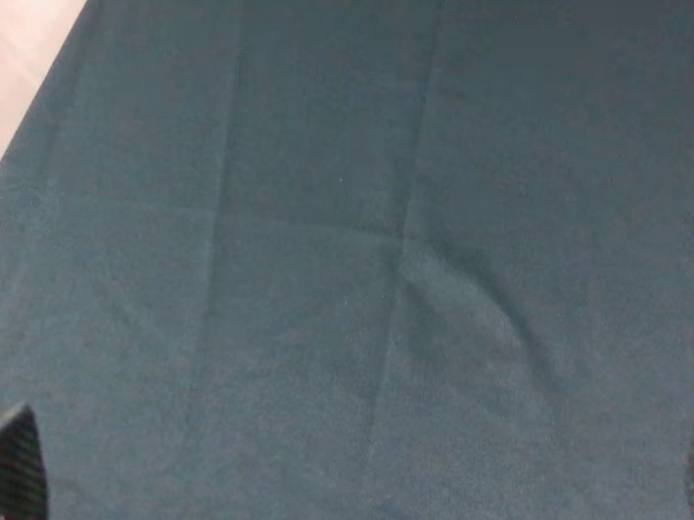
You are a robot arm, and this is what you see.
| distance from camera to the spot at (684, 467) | 0.104 m |
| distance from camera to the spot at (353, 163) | 0.427 m |
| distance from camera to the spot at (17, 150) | 0.421 m |
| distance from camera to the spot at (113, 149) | 0.424 m |
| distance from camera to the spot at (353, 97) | 0.452 m |
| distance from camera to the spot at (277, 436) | 0.345 m |
